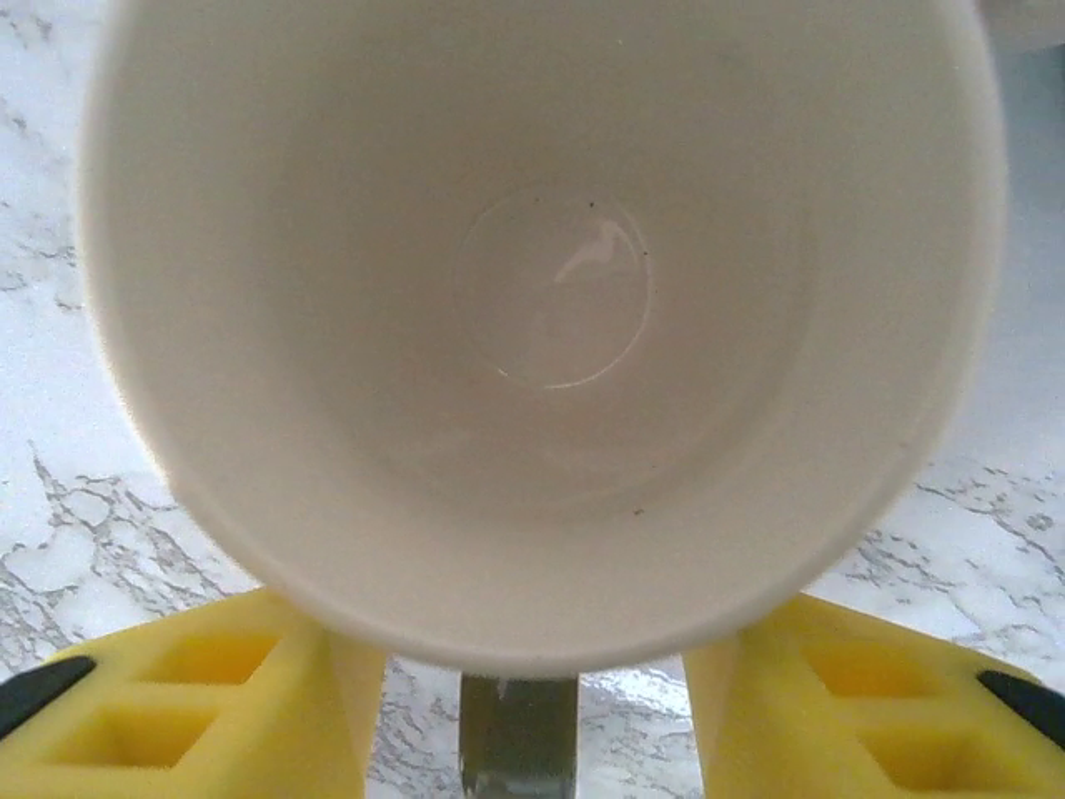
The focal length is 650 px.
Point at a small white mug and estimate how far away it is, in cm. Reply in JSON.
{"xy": [534, 328], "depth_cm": 13.9}
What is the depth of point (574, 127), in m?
0.117
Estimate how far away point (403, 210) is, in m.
0.114
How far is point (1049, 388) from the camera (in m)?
0.153
